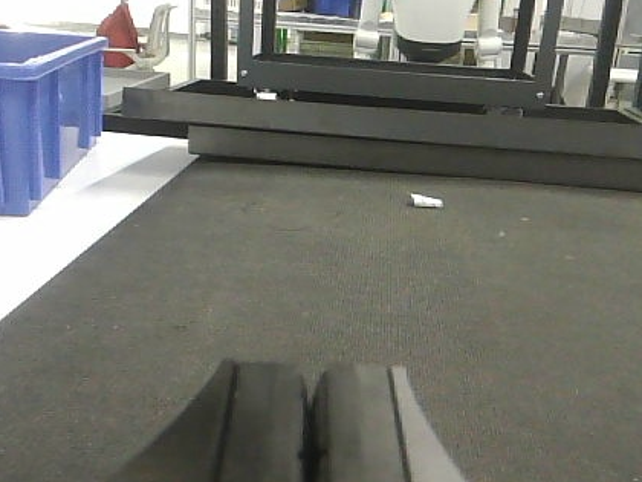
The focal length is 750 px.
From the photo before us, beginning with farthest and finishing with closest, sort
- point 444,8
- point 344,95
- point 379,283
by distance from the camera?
point 444,8 → point 344,95 → point 379,283

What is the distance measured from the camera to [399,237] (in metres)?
0.72

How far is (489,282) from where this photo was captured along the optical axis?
62.3 cm

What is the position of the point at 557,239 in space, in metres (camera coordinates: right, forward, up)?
(0.229, 0.744, 0.001)

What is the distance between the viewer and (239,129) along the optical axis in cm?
97.2

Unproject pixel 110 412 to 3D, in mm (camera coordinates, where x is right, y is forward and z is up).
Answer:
(-112, 398, -91)

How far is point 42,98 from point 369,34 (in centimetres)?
191.6

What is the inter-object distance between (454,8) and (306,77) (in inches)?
43.79

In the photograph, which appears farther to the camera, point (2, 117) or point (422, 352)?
point (2, 117)

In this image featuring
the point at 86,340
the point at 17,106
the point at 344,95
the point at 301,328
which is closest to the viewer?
the point at 86,340

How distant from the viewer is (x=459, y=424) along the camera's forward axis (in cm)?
40.9

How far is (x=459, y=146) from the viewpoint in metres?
0.96

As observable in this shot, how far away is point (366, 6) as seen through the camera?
2606mm

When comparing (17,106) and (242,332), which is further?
(17,106)

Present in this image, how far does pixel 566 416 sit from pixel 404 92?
1.26 m

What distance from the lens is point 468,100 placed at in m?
1.60

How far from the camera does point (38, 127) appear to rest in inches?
31.76

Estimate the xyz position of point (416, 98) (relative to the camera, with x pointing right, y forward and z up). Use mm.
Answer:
(202, 1615, 302)

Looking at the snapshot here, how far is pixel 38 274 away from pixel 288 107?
42.9 cm

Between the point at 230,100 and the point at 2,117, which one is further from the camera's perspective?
the point at 230,100

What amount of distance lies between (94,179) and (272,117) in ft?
0.79

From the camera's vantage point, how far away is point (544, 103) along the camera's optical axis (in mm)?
1582

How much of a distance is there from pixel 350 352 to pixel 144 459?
396 mm
